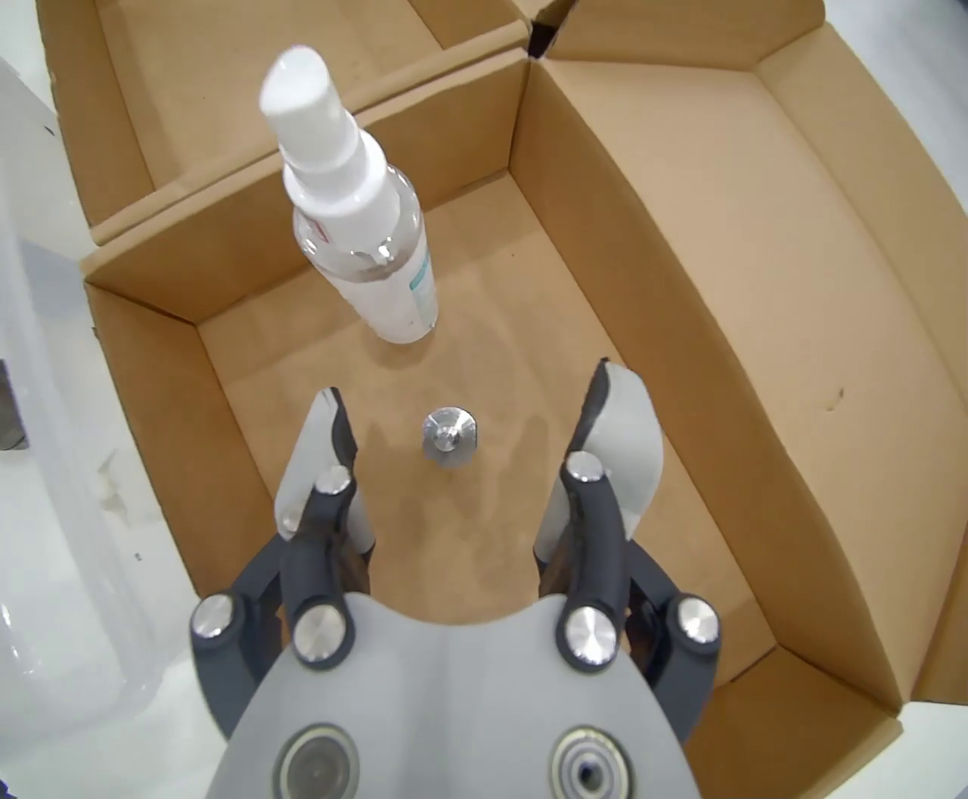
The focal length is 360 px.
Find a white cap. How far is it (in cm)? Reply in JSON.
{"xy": [334, 173], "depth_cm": 8.0}
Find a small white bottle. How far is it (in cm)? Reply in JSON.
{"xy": [358, 220], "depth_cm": 9.3}
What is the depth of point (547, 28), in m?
0.151
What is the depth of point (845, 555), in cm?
12.3
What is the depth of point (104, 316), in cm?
13.7
